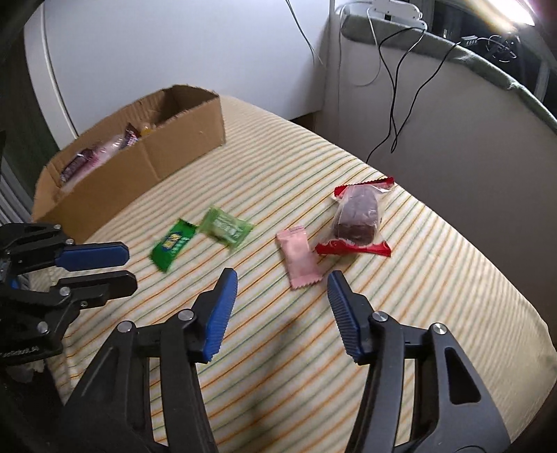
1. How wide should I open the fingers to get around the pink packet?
~23 millimetres.
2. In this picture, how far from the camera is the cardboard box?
~174 millimetres.
